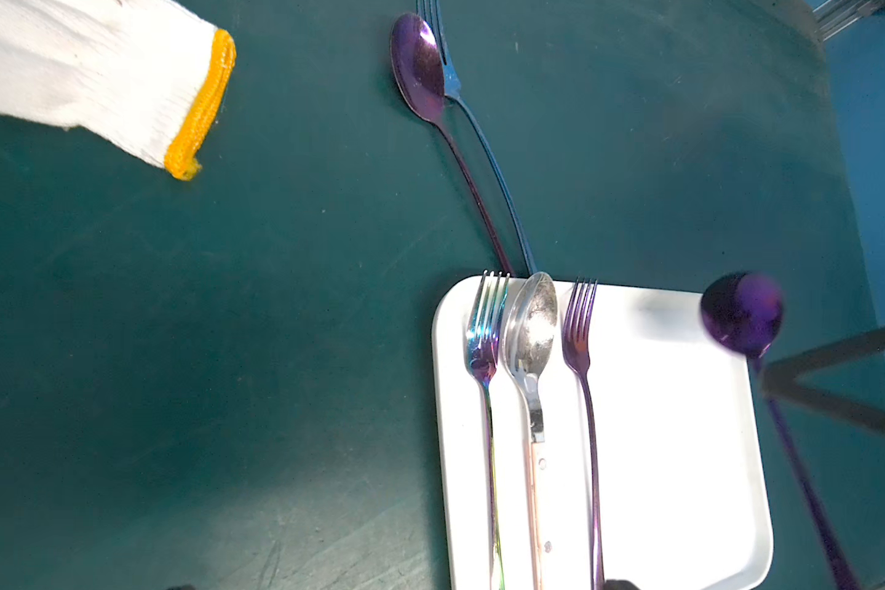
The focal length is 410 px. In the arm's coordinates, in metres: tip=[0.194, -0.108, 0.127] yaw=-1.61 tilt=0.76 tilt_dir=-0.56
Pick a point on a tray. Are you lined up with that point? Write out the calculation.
Tray: at (679, 467)
Going straight down, the gripper lands at: (298, 493)
Gap right in the image ≈ 0.284 m
Gap up in the image ≈ -0.002 m
Image right, in the arm's axes = (cos(yaw), sin(yaw)) = (cos(-1.61), sin(-1.61)) = (-0.039, -0.999)
Image up, in the arm's axes = (-sin(yaw), cos(yaw)) = (0.999, -0.039)
Move = gap right * image right + gap up * image up = 0.284 * (-0.039, -0.999) + (-0.002) * (0.999, -0.039) = (-0.013, -0.284) m
New position = tip + move = (0.194, -0.108) + (-0.013, -0.284) = (0.181, -0.392) m
Distance to move = sqrt((-0.013)^2 + (-0.284)^2) = 0.284 m
Lined up (within 0.02 m)? 0.284 >= 0.02, so no
